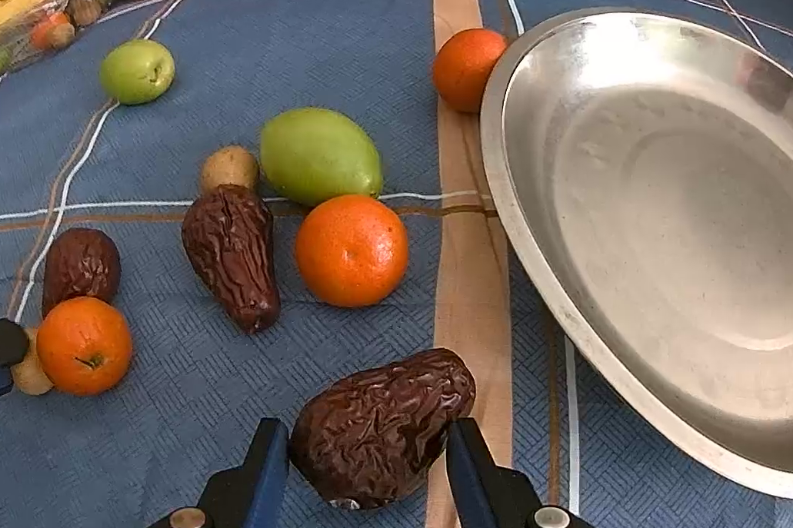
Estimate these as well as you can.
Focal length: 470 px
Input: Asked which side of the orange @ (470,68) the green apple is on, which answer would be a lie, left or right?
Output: right
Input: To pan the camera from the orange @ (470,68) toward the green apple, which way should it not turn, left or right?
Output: right
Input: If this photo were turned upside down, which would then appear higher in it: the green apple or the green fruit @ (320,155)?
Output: the green fruit
